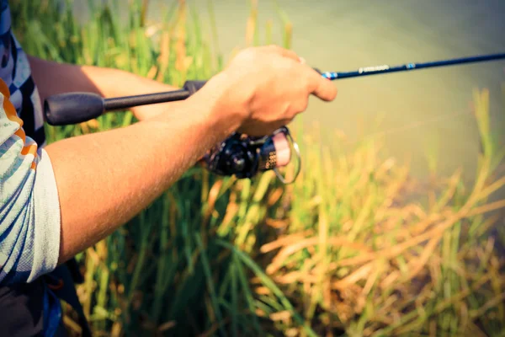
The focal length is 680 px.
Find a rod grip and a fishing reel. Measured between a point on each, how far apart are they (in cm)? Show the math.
Rod grip: at (72, 108), depth ≈ 73.2 cm
Fishing reel: at (253, 155), depth ≈ 86.6 cm
Offset across the image ≈ 20.2 cm
Depth offset = 86.6 − 73.2 = 13.4 cm
Total distance = √(offset across the image² + depth offset²) = √(20.2² + 13.4²) = 24.2 cm
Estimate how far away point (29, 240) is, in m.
0.587
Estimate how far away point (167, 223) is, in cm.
108.1
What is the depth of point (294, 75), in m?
0.775
